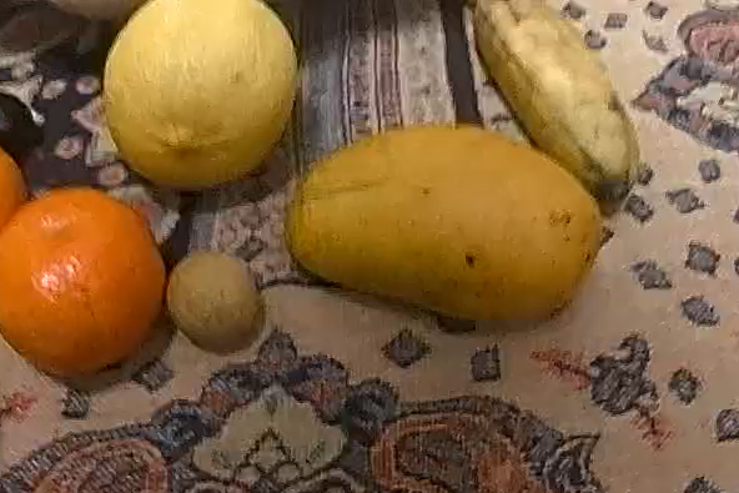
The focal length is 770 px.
The vertical direction in the picture that takes the mango to the lemon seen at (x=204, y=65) is up.
Which way the banana moves to reach the lemon, left or right in the image: left.
In the camera's frame, moving the banana seen at (x=558, y=87) to where the mango seen at (x=467, y=224) is takes 0.026m left, 0.042m down and 0.042m back.
